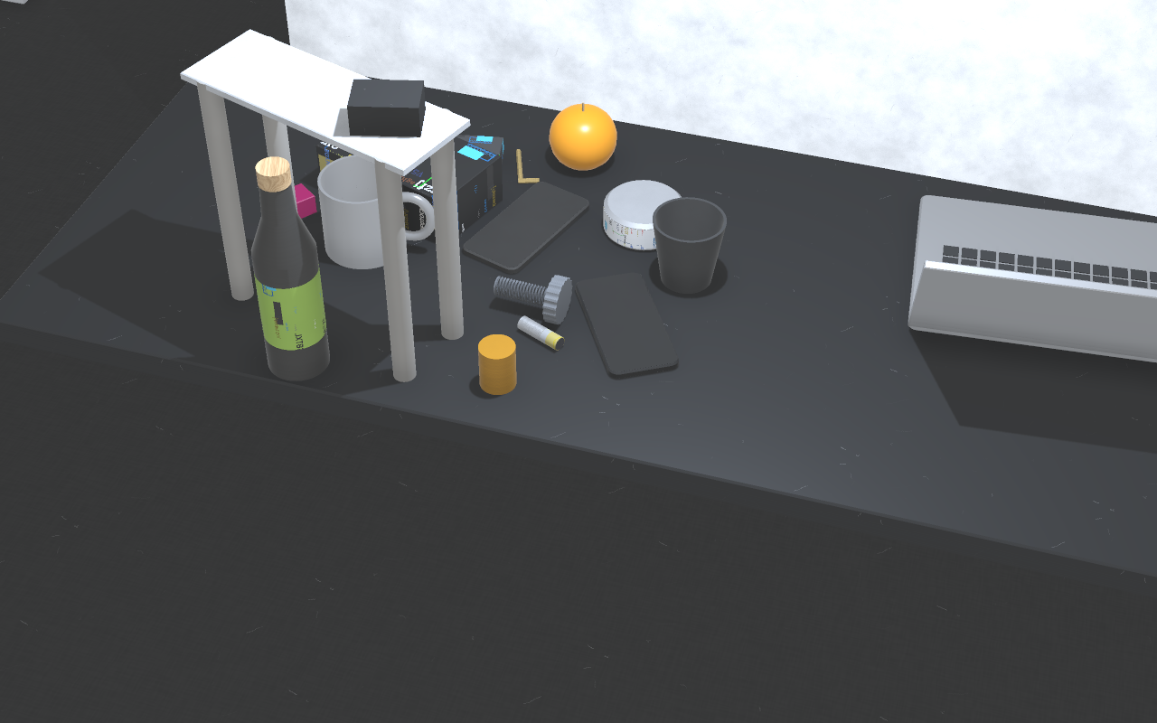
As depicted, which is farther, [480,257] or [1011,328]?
[480,257]

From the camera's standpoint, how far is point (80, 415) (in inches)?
99.31

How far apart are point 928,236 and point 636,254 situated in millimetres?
307

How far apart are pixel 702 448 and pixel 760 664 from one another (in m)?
0.666

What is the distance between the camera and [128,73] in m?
3.192

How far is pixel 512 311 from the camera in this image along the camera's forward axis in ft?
5.755

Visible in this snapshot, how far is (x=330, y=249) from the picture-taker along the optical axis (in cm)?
180.6

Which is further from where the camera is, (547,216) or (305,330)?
(547,216)

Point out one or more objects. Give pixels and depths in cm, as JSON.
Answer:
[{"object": "block", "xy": [386, 107], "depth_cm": 151.0}, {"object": "hex key", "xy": [520, 171], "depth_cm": 192.3}]

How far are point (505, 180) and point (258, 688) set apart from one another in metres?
0.725

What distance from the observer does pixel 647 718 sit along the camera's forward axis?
2.131m

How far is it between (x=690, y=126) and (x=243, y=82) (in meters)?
0.794

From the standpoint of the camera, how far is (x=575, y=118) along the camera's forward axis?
189.0 centimetres

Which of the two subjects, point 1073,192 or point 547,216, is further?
point 1073,192

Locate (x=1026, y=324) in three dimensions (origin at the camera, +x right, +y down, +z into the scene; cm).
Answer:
(42.6, -3.5, 165.7)

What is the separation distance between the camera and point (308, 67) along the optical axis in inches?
63.46

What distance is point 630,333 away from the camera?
1.717 m

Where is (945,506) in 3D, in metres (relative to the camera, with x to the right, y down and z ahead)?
(0.327, 0.130, 1.558)
